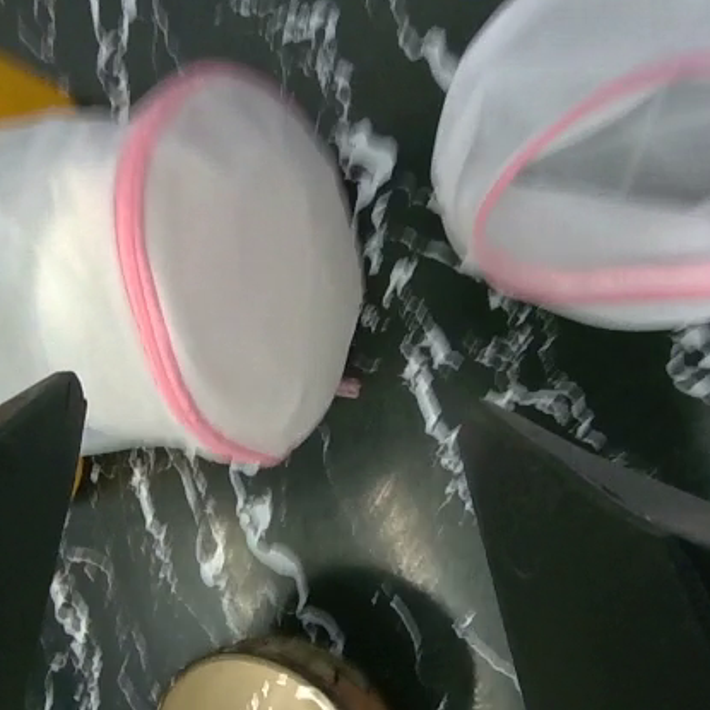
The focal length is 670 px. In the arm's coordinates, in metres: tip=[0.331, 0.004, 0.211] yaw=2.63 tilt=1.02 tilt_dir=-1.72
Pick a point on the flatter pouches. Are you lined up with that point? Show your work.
Flatter pouches: pixel (627, 96)
Going straight down, the gripper lands at: (475, 380)
Error right in the image ≈ 0.071 m
Error up in the image ≈ 0.095 m
Image right, in the arm's axes = (cos(yaw), sin(yaw)) = (cos(2.63), sin(2.63)) = (-0.872, 0.490)
Image up, in the arm's axes = (-sin(yaw), cos(yaw)) = (-0.490, -0.872)
Move = error right · image right + error up · image up = 0.071 · (-0.872, 0.490) + 0.095 · (-0.490, -0.872) = (-0.108, -0.048) m
Goal = tip + move = (0.331, 0.004) + (-0.108, -0.048) = (0.223, -0.044) m
Distance to move = √((-0.108)² + (-0.048)²) = 0.118 m
Lined up (within 0.02 m)? 0.118 ≥ 0.02, so no
